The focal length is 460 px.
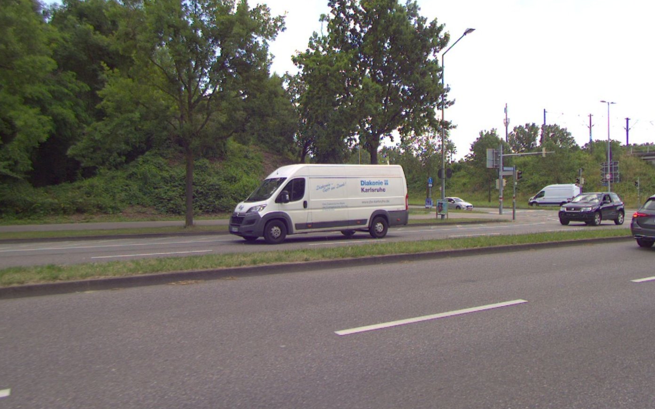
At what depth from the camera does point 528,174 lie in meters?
75.8

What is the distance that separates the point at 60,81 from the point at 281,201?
674 inches

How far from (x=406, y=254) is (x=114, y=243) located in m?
8.06

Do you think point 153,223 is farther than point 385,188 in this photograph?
Yes

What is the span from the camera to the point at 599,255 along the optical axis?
10.2m

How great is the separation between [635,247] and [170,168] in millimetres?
23308

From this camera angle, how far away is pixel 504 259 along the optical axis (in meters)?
9.32

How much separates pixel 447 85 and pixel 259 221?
43.3 feet

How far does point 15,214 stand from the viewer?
20.4 metres

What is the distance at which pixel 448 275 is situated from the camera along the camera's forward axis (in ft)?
25.1

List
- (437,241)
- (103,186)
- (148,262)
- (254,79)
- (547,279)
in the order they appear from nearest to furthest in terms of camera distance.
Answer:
(148,262)
(547,279)
(437,241)
(254,79)
(103,186)

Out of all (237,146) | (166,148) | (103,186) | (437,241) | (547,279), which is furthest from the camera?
(237,146)

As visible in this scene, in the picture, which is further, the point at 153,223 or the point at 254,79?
the point at 254,79

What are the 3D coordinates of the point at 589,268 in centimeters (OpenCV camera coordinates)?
(479, 111, 873)

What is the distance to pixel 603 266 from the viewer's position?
892 centimetres

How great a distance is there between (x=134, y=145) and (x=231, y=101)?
48.3 feet

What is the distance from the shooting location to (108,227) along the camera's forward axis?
55.0 feet

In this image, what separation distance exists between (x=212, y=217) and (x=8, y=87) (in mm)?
9964

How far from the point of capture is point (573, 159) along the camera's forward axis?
59.8 meters

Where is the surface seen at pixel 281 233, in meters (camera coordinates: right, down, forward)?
(-1.62, 0.97, 16.32)

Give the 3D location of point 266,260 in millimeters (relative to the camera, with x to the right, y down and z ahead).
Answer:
(-1029, 906, 7800)

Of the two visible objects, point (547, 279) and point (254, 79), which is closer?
point (547, 279)

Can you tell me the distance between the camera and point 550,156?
68.8 meters
